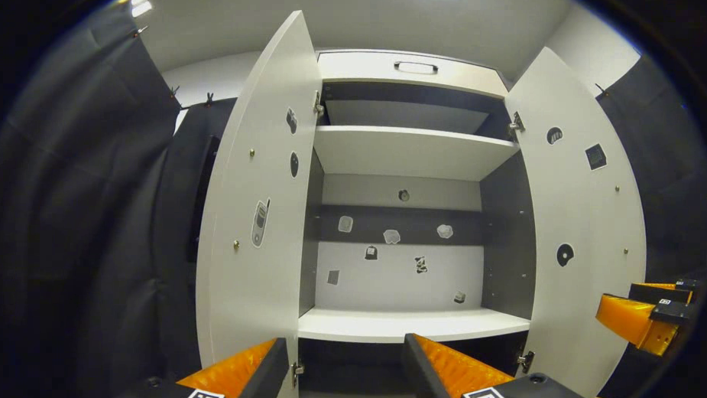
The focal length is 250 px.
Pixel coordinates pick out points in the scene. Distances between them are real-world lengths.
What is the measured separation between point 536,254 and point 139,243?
115.2 centimetres

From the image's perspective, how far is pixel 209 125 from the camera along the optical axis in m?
0.96

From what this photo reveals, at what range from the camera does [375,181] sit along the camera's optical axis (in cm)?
69.0

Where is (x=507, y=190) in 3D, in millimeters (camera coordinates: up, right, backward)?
(36, 375, -516)

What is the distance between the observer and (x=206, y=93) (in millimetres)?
1004

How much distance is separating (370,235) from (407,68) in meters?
0.52

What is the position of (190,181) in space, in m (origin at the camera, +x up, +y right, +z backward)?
(0.104, -0.676, -0.861)

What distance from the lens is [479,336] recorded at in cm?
33.2

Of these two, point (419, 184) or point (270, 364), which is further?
point (419, 184)

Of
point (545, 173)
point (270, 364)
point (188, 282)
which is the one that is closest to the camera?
point (270, 364)

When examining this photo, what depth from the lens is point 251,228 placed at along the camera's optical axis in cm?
22.0

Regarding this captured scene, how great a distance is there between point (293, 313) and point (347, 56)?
693mm

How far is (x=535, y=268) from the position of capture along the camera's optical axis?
14.39 inches

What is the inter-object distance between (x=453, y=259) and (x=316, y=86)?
2.019 feet

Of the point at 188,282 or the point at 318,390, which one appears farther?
the point at 188,282

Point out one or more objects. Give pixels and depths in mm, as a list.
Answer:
- shoe cabinet (414,324): 426 mm
- handle (416,67): 540 mm

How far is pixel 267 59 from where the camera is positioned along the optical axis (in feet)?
0.74

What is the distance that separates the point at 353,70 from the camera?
0.54m
